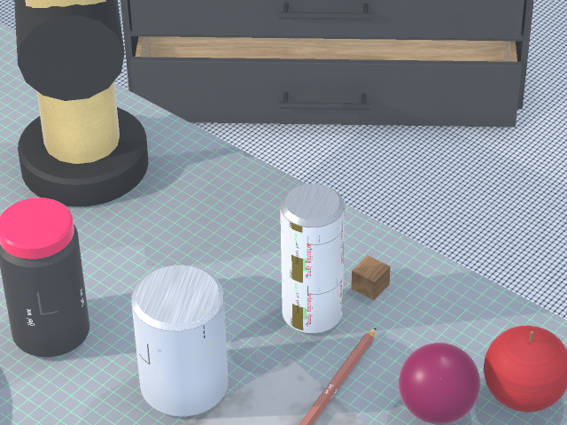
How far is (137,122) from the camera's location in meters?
1.626

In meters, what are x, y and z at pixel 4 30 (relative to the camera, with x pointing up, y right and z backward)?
(0.194, -0.298, -1.800)

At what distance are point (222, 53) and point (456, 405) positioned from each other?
1.590 metres

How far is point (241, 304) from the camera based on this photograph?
4.892 feet

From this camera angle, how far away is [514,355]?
1.357m

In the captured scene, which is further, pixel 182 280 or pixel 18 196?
pixel 18 196

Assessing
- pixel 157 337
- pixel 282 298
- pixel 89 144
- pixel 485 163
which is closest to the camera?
pixel 157 337

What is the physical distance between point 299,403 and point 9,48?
1.915 ft

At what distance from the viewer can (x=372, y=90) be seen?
269.2 centimetres

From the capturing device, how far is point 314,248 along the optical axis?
1.389 metres

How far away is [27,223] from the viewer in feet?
4.516

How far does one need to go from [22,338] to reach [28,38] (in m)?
0.260

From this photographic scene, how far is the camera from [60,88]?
1502mm

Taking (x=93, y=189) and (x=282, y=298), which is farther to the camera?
(x=93, y=189)

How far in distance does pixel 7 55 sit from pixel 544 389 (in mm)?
717

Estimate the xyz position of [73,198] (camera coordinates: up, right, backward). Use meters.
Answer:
(0.013, -0.197, -1.578)

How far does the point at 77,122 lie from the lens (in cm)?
154.9
